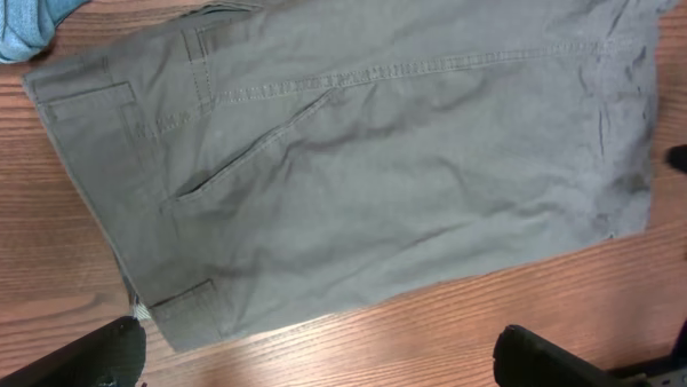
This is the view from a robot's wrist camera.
sideways and vertical correction to aim the gripper at the light-blue garment at pixel (5,28)? In centimetres, please. Answer in JSON. Count left and down as positive.
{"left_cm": 17.4, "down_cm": -7.1}
How far left/right must the TCP travel to sit in line with the grey garment at pixel (333,153)? In centimetres, please. Answer in JSON. Use signs: + is left.
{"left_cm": -0.9}
Would moving the gripper 50 cm in its pointing direction leave it still before the grey garment at pixel (333,153)? Answer in JSON.
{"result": false}
How far forward of the tool tip is the light-blue garment at pixel (5,28), along the tool axis? In centimetres, please. Answer in JSON.
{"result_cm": 15.4}
